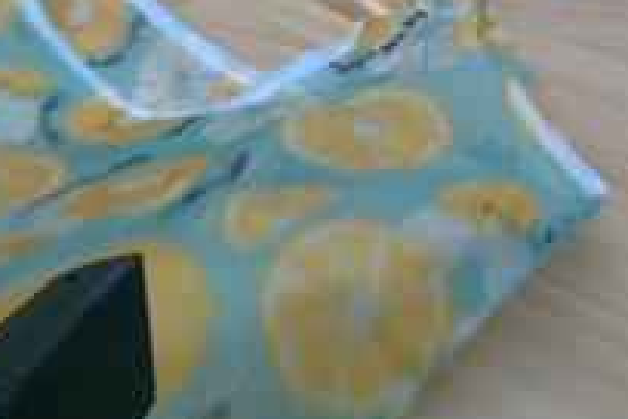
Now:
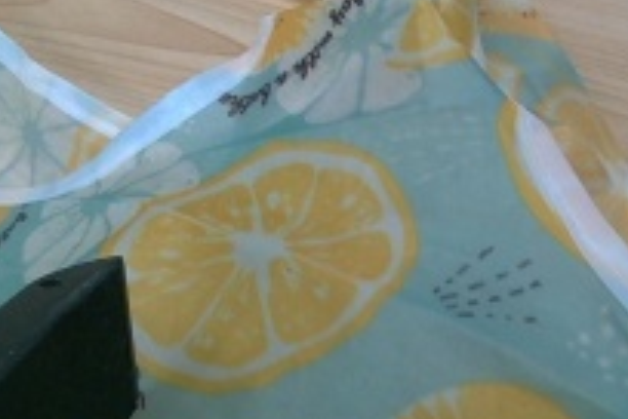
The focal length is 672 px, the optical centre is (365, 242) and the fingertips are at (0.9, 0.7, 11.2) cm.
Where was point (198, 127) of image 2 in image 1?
[318, 77]
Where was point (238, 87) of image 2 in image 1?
[341, 58]
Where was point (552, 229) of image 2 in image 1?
[528, 135]
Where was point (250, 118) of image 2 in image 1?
[351, 75]
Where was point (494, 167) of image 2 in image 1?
[498, 104]
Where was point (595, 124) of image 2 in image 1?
[547, 107]
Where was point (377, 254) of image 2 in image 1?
[434, 135]
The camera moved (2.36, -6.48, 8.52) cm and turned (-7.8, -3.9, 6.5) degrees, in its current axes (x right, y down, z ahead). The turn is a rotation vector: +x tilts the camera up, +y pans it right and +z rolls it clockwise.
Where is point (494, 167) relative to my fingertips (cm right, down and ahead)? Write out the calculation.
Same point in image 1: (498, 104)
Lens distortion: small
Without the rotation = (498, 104) rotated by (7.8, 3.9, -6.5) degrees = (530, -16)
Parallax in y = -16 - 167 = -183 px
Pixels from centre = -16 - 242 = -258 px
Depth = (focal length * move down - pixels from centre * move ahead) / parallax = (672 * (-6.48) - (-258) * 8.52) / (-183) = (-4354.56 - (-2198.16)) / (-183) = -2156.4 / (-183) = 11.8 cm
Right of the camera = (x - centre x) * depth / focal length = (494 - 365) * 11.8 / 672 = 2.3 cm
Down from the camera = (y - centre y) * depth / focal length = (167 - 242) * 11.8 / 672 = -1.3 cm
From the fingertips = (right, down, depth) - fingertips = (2.3, -1.3, 11.8) - (0.9, 0.7, 11.2) = (1.4, -2.0, 0.6) cm
Would closing now pinch that exact spot? maybe
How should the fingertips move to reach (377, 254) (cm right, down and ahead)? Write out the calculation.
Same point in image 1: (434, 135)
Lens distortion: small
Without the rotation = (434, 135) rotated by (7.8, 3.9, -6.5) degrees = (465, 27)
Parallax in y = 27 - 254 = -227 px
Pixels from centre = 27 - 242 = -215 px
Depth = (focal length * move down - pixels from centre * move ahead) / parallax = (672 * (-6.48) - (-215) * 8.52) / (-227) = (-4354.56 - (-1831.8)) / (-227) = -2522.76 / (-227) = 11.1 cm
Right of the camera = (x - centre x) * depth / focal length = (377 - 365) * 11.1 / 672 = 0.2 cm
Down from the camera = (y - centre y) * depth / focal length = (254 - 242) * 11.1 / 672 = 0.2 cm
From the fingertips = (right, down, depth) - fingertips = (0.2, 0.2, 11.1) - (0.9, 0.7, 11.2) = (-0.7, -0.5, -0.1) cm
Would closing now pinch that exact spot? yes
